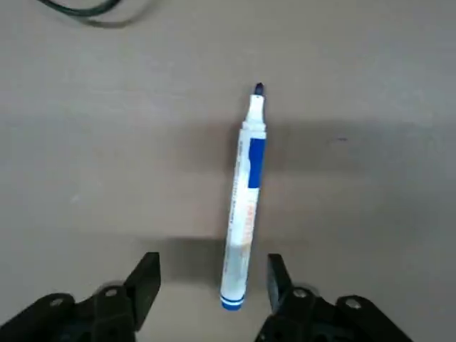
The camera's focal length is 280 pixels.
- Lining up with the marker located at (243, 206) — what's the left/right and up/down move for the gripper, in inches?
- 0.6 inches to the right / 1.2 inches up.
- How far must you still advance to be level with the marker located at (243, 206), in inches?
- 0.3 inches.
